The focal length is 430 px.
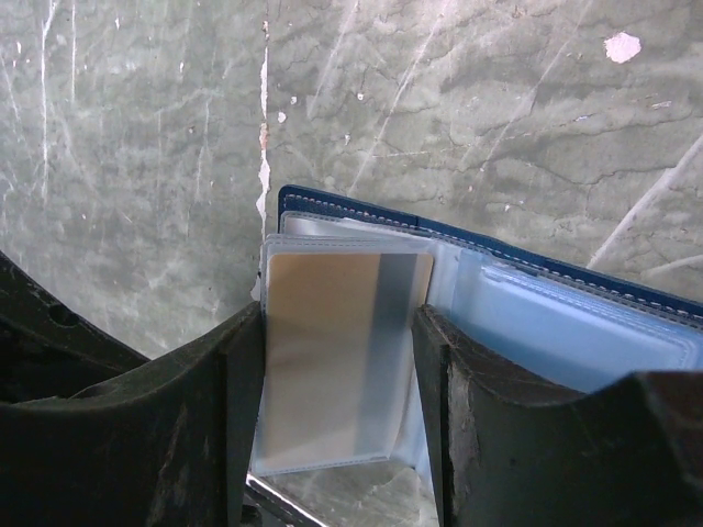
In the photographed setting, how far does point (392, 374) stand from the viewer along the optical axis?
0.514 ft

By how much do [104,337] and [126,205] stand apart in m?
0.11

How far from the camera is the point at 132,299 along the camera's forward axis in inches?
10.33

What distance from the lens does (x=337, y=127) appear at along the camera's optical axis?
15.3cm

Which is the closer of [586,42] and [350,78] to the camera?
[586,42]

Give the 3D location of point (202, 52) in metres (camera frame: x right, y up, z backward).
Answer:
(-0.065, 0.086, -0.177)

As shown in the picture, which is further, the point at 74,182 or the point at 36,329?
the point at 74,182

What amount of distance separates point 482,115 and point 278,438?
0.13m

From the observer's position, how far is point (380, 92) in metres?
0.14

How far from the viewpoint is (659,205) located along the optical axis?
110 mm

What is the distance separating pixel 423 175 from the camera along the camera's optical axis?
0.14m

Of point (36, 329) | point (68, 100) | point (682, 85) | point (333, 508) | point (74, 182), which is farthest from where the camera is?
point (74, 182)

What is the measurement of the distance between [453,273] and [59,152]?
0.25 m

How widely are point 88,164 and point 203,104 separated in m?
0.11

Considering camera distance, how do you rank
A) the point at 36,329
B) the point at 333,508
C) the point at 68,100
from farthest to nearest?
the point at 68,100, the point at 333,508, the point at 36,329

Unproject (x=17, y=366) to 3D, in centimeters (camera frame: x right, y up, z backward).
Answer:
(-10.2, -3.1, -12.7)

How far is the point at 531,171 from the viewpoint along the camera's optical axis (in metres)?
0.12

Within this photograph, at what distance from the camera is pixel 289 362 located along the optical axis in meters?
0.15

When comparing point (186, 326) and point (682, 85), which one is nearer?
point (682, 85)

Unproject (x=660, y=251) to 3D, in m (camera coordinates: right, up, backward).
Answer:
(0.079, 0.002, -0.112)

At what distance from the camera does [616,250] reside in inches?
4.64

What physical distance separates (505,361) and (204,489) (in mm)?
70

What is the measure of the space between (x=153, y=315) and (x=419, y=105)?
0.20 m
